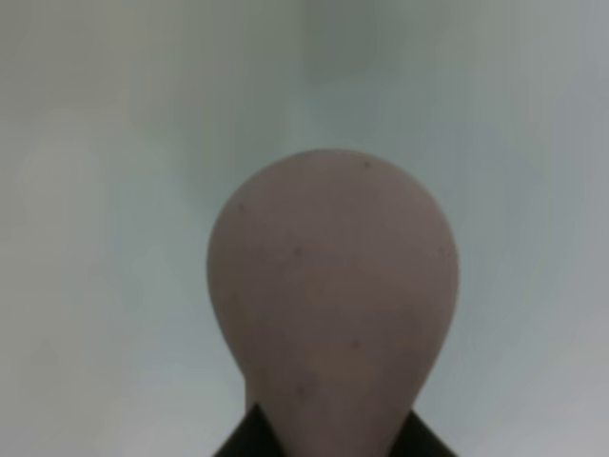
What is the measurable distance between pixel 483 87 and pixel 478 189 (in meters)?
0.04

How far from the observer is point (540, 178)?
0.25 metres

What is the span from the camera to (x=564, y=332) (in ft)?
0.83

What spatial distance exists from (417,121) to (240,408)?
0.15 m

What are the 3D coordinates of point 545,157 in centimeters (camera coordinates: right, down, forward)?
(10.1, -3.0, 24.8)

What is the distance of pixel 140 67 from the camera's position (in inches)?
9.83

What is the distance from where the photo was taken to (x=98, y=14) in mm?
247

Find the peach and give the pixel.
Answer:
(333, 295)

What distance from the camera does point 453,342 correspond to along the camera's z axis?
0.842 feet

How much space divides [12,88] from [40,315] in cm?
10.1

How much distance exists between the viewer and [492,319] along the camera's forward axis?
10.04 inches

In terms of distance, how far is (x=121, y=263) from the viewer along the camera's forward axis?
0.853ft

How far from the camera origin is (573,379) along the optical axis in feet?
0.84

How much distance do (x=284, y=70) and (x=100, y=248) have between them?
0.370 feet

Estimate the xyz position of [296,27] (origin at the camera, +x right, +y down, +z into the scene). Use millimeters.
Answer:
(-4, -85, 245)
